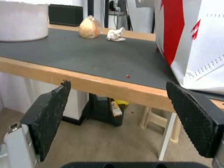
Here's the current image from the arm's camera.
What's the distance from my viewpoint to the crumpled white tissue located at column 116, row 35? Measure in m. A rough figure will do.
I'd say 0.48 metres.
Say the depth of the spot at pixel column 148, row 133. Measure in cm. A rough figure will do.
122 centimetres from the camera.
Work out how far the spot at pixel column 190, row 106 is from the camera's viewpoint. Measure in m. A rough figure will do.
It's 0.09 metres away.
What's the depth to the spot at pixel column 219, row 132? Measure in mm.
Estimated at 73 millimetres.
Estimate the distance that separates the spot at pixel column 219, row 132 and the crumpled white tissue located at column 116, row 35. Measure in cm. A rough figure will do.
45 centimetres or so.
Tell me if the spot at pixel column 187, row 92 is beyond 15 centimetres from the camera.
no
